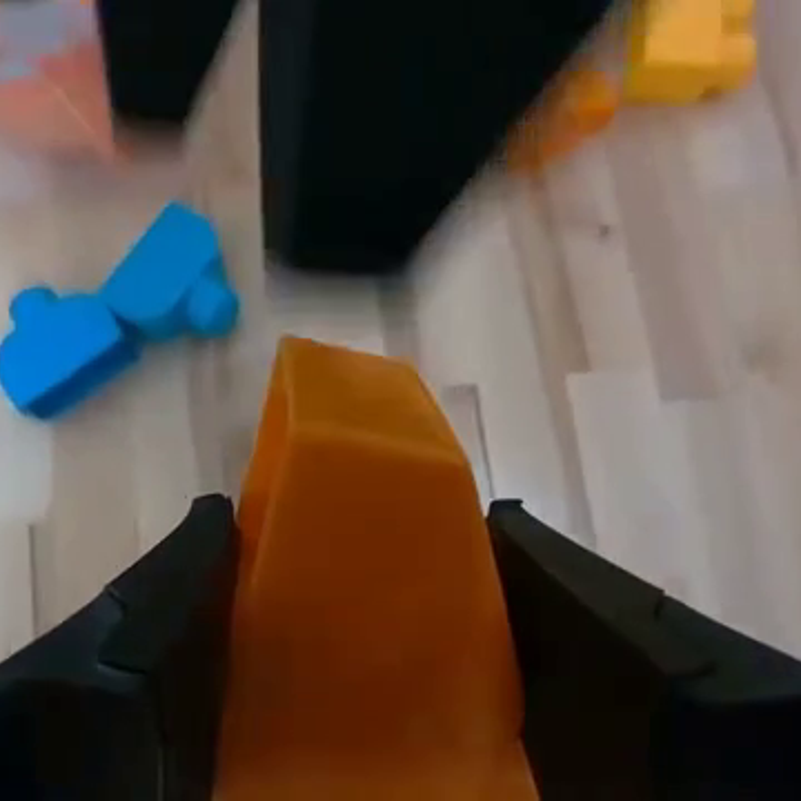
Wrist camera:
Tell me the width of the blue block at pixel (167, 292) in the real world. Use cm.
6.3 centimetres

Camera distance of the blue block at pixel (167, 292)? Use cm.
35.5 centimetres

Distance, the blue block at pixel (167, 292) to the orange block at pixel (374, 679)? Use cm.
29.6 centimetres

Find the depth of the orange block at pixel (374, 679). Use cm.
8.1 centimetres

